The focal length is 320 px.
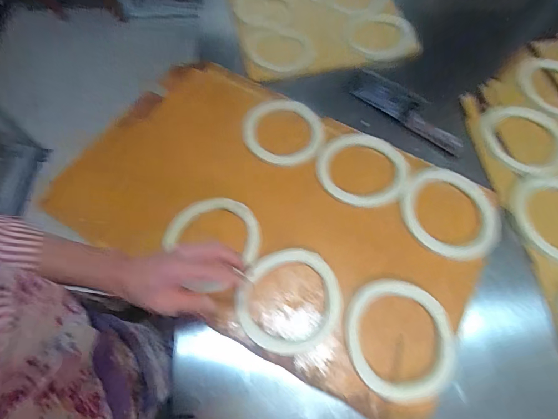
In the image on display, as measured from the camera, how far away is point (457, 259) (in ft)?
1.67

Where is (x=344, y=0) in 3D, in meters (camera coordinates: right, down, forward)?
(0.193, -0.618, 0.932)

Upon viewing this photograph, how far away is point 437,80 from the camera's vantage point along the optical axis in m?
1.27

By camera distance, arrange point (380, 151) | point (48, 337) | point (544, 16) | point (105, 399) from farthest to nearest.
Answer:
point (544, 16)
point (380, 151)
point (105, 399)
point (48, 337)

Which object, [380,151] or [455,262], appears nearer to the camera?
[455,262]

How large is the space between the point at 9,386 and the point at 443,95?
1.49m

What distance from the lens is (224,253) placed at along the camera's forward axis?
36.2 centimetres

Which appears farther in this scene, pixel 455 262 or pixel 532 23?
pixel 532 23

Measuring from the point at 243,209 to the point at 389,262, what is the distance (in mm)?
262

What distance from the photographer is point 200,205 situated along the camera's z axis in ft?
1.82

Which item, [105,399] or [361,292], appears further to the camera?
[361,292]

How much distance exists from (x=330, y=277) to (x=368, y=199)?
164 millimetres

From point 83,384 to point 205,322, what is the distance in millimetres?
239

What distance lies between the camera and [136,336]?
40.5 centimetres

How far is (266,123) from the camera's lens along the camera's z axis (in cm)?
61.4

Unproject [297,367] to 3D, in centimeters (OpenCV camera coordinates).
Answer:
(2.6, 22.2, 44.5)

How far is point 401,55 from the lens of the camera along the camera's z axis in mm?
744

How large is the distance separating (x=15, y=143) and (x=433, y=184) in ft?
4.47

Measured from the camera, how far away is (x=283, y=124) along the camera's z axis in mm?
609

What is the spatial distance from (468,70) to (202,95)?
1.07 meters

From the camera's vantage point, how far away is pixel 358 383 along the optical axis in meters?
0.44

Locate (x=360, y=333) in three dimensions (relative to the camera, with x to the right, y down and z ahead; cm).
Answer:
(12.0, 18.4, 46.8)

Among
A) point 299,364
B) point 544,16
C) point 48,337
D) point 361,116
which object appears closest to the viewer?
point 48,337
